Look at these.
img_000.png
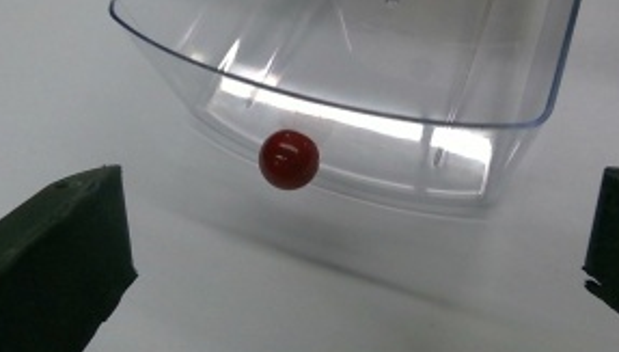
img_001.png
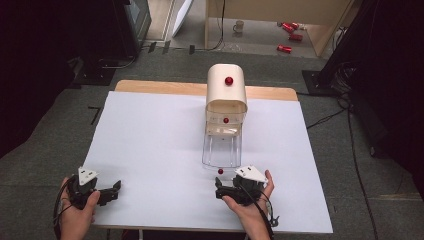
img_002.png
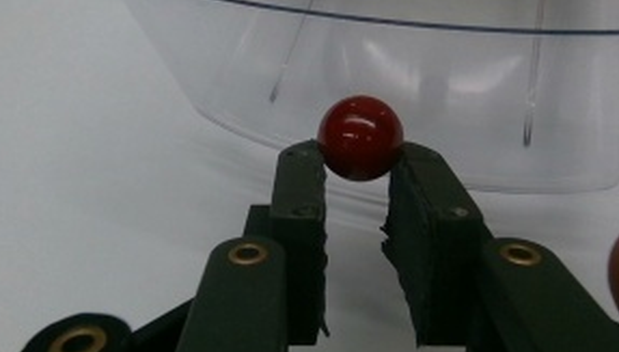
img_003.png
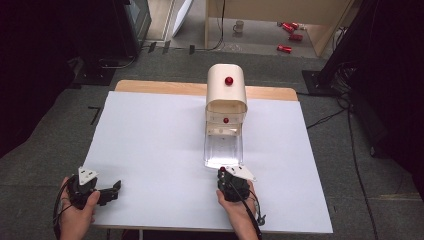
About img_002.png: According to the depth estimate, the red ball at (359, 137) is 92 millimeters from the camera.
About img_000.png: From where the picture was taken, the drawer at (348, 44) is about 201 millimeters away.
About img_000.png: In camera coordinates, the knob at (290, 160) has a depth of 139 millimeters.
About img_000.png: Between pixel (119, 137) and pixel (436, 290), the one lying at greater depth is pixel (119, 137).
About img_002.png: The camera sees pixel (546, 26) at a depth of 162 millimeters.
